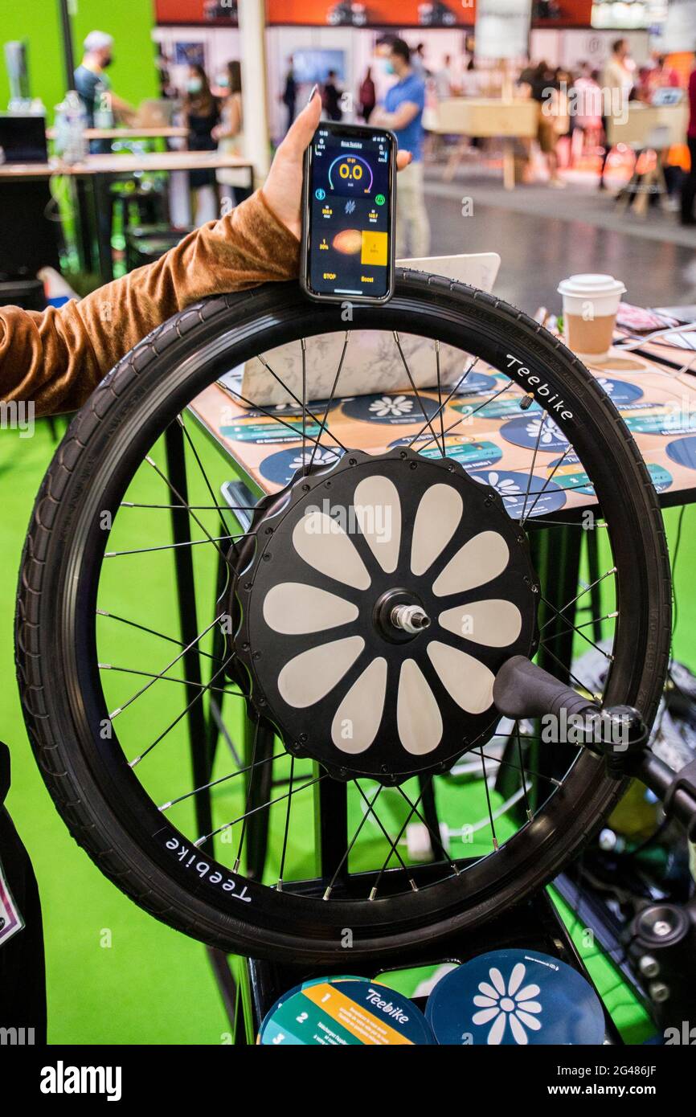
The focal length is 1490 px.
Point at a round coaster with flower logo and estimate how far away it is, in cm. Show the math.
Pixel: (515, 1003)
Opposite edges: (428, 1001), (600, 1005)
Span in pixels = sqrt((600 - 428)**2 + (1005 - 1001)**2) = 172 px
True span ~ 14.6 cm
Distance from the camera = focal length * true span / span in pixels = 1490 * 14.6 / 172 = 126.5 cm
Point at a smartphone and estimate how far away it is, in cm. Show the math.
Pixel: (349, 214)
Opposite edges: (346, 300), (351, 125)
Span in pixels = sqrt((351 - 346)**2 + (300 - 125)**2) = 175 px
True span ~ 13.5 cm
Distance from the camera = focal length * true span / span in pixels = 1490 * 13.5 / 175 = 114.9 cm
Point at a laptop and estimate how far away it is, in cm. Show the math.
Pixel: (361, 351)
Opposite edges: (238, 403), (495, 280)
Span in pixels = sqrt((495 - 238)**2 + (403 - 280)**2) = 285 px
True span ~ 34.1 cm
Distance from the camera = focal length * true span / span in pixels = 1490 * 34.1 / 285 = 178.3 cm
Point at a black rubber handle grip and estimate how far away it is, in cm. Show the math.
Pixel: (534, 692)
Opposite edges: (495, 681), (598, 709)
Span in pixels = sqrt((598 - 495)**2 + (709 - 681)**2) = 107 px
True span ~ 8.4 cm
Distance from the camera = focal length * true span / span in pixels = 1490 * 8.4 / 107 = 117.0 cm
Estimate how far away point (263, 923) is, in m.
1.188
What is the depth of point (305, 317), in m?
1.167
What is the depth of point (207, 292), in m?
1.171
